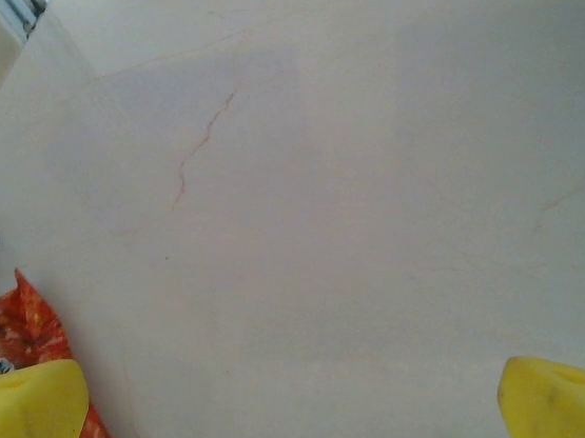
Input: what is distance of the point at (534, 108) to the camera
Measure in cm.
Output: About 21.9 centimeters
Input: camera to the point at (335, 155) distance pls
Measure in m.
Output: About 0.228 meters
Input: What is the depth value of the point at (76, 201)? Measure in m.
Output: About 0.247 meters
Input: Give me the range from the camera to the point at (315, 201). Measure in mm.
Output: About 213 millimeters
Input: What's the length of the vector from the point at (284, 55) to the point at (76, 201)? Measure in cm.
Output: About 16.5 centimeters
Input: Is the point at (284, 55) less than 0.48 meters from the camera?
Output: Yes
